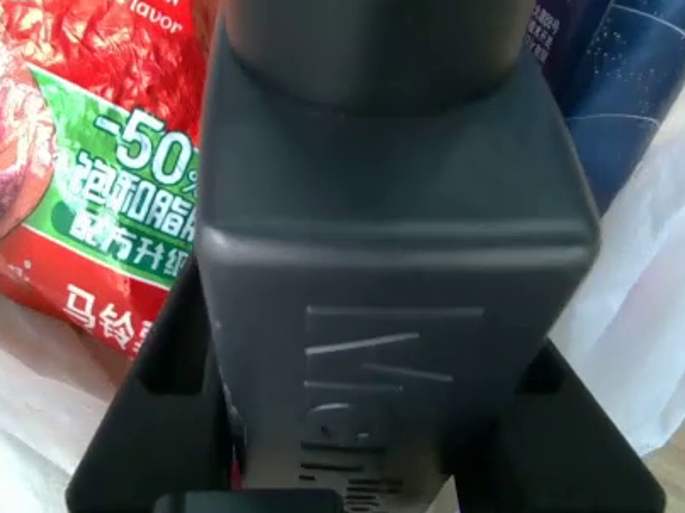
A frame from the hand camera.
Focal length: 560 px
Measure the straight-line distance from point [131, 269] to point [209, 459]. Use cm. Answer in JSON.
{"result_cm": 5.3}
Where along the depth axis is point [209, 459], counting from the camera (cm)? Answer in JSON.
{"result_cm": 7.0}
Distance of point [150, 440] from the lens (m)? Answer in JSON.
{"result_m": 0.072}
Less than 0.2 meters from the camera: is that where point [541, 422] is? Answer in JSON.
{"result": true}
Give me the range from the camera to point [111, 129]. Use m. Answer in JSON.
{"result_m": 0.105}
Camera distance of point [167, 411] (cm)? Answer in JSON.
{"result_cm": 7.6}
